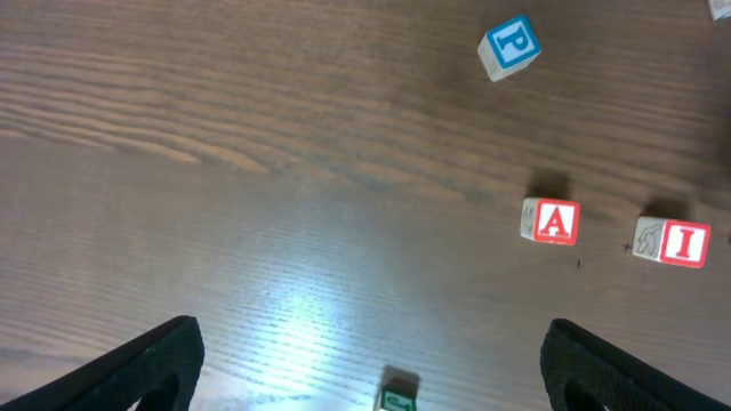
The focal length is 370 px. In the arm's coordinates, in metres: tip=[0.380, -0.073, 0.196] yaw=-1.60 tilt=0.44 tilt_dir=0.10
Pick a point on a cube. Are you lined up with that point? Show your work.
Cube: at (549, 220)
Going straight down, the gripper lands at: (381, 244)
Gap right in the picture: about 0.118 m
Gap up in the picture: about 0.022 m
Picture right, in the arm's axes = (cos(yaw), sin(yaw)) = (cos(-1.60), sin(-1.60)) = (-0.029, -1.000)
Picture up, in the arm's axes = (-sin(yaw), cos(yaw)) = (1.000, -0.029)
Move = gap right * picture right + gap up * picture up = 0.118 * (-0.029, -1.000) + 0.022 * (1.000, -0.029) = (0.019, -0.119) m
New position = tip + move = (0.380, -0.073) + (0.019, -0.119) = (0.399, -0.192) m
Distance to move = sqrt(0.019^2 + (-0.119)^2) = 0.121 m
Lined up (within 0.02 m)? 0.121 >= 0.02, so no
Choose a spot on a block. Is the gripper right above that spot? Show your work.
Block: at (671, 240)
Going straight down, the gripper lands at: (381, 244)
Gap right in the picture: about 0.199 m
Gap up in the picture: about 0.011 m
Picture right, in the arm's axes = (cos(yaw), sin(yaw)) = (cos(-1.60), sin(-1.60)) = (-0.029, -1.000)
Picture up, in the arm's axes = (-sin(yaw), cos(yaw)) = (1.000, -0.029)
Move = gap right * picture right + gap up * picture up = 0.199 * (-0.029, -1.000) + 0.011 * (1.000, -0.029) = (0.005, -0.199) m
New position = tip + move = (0.380, -0.073) + (0.005, -0.199) = (0.385, -0.272) m
Distance to move = sqrt(0.005^2 + (-0.199)^2) = 0.199 m
Lined up (within 0.02 m)? 0.199 >= 0.02, so no
